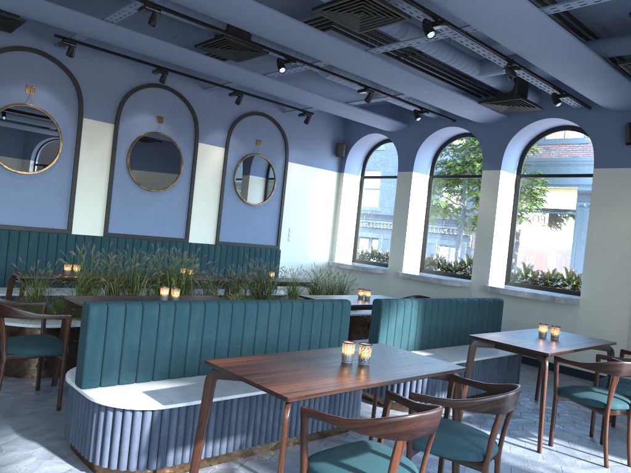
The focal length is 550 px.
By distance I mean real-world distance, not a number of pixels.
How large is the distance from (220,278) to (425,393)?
3449mm

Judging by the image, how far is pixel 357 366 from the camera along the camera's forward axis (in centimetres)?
312

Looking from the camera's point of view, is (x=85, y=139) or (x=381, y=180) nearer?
(x=85, y=139)

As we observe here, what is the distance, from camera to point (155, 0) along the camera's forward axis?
5066 millimetres

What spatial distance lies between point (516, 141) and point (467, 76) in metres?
1.24

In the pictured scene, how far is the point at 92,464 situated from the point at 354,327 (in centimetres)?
457

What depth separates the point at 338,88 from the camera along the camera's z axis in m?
9.00

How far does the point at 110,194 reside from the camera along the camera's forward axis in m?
7.44

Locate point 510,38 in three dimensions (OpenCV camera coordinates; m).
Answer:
(1.73, -1.76, 4.84)

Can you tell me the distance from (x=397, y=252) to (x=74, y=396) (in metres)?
6.64

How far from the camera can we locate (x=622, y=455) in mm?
4280

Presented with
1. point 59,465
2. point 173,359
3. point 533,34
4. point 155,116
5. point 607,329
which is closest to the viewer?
point 59,465

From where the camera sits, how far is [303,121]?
970 cm

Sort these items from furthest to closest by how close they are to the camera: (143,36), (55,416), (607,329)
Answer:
(607,329), (143,36), (55,416)

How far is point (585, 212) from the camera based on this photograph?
7540mm

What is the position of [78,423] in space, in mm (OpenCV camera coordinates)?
(-1391, 1098, 3207)

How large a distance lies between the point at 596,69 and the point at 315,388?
15.5 ft

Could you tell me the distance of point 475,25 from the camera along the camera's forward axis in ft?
15.5

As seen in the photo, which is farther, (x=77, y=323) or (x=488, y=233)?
(x=488, y=233)

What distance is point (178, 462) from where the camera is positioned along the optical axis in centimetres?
314

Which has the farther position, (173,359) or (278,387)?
(173,359)

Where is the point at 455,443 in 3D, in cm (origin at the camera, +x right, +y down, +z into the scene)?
(73, 108, 283)

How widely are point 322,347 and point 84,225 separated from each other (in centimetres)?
435
